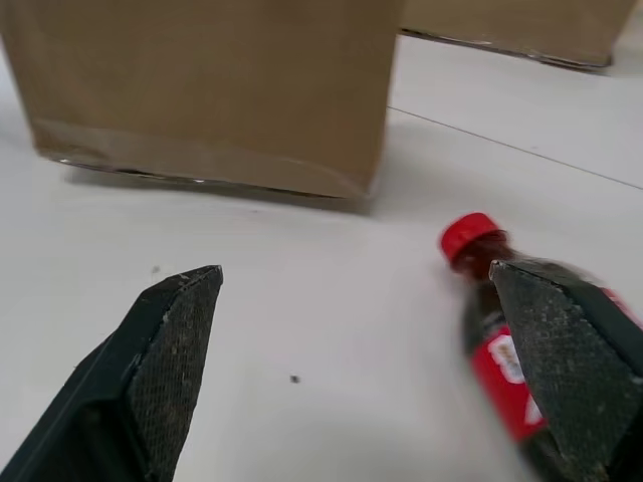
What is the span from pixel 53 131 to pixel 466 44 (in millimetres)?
399

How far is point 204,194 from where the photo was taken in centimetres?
24.9

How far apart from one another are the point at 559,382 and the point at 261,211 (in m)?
0.190

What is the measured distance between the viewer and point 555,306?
0.075m

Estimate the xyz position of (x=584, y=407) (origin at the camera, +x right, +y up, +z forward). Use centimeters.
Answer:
(4.6, -2.9, 6.7)

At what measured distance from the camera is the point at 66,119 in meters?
0.222

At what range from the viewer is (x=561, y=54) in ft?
1.289

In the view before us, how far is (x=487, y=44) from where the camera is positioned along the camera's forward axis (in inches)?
16.28

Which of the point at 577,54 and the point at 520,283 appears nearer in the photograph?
the point at 520,283

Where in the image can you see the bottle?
[492,311]

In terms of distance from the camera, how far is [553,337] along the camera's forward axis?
7.5 cm

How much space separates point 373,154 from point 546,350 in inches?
5.92

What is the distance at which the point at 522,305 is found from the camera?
8.7cm

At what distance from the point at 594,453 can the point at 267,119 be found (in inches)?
7.29

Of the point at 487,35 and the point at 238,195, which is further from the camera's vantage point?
the point at 487,35

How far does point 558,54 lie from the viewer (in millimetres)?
394

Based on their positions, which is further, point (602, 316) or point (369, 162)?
point (369, 162)

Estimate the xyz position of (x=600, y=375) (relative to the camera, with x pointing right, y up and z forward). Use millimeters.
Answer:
(46, -22, 64)
